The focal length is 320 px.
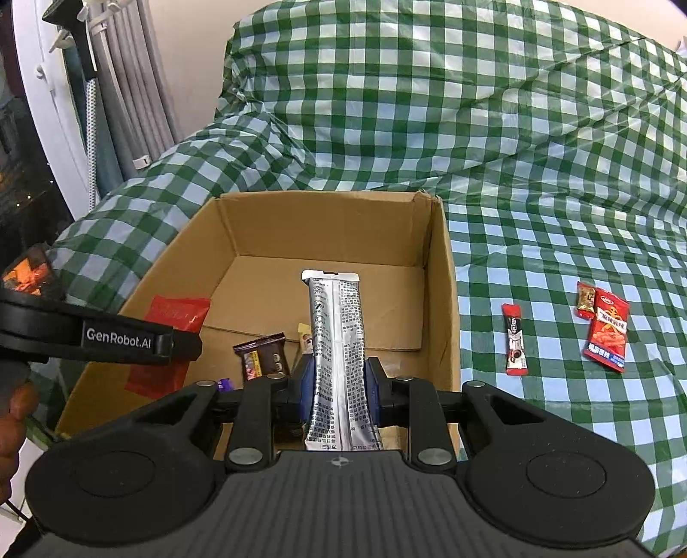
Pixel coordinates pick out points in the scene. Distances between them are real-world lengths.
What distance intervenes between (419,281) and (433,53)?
43.1 centimetres

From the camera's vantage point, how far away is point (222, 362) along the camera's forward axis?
319mm

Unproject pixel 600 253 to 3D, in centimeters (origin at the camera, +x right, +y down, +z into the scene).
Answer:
(43.7, -5.8, 40.8)

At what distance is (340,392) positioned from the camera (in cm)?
12.2

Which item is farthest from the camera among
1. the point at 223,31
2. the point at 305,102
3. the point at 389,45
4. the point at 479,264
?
the point at 223,31

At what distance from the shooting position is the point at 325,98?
1.777 feet

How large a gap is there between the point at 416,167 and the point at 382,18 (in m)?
0.307

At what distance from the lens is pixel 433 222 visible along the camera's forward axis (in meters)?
0.335

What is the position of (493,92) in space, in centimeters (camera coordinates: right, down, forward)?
(27.5, -35.3, 45.4)

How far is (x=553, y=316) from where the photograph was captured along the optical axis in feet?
1.133

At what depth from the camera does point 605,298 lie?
34.0cm

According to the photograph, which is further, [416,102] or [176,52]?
[176,52]

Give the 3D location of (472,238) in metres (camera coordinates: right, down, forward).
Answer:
(0.205, -0.078, 0.471)

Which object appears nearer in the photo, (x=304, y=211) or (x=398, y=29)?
(x=304, y=211)

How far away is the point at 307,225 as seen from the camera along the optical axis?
39.0 centimetres

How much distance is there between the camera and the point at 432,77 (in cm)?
47.6

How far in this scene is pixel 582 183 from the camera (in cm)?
47.1

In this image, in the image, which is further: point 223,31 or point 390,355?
point 223,31

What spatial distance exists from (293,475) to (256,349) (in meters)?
0.273

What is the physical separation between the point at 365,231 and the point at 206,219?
0.197 m

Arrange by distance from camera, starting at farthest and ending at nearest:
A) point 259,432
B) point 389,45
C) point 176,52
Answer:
1. point 176,52
2. point 389,45
3. point 259,432

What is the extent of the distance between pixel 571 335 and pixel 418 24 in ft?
1.882

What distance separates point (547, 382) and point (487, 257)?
0.210 meters
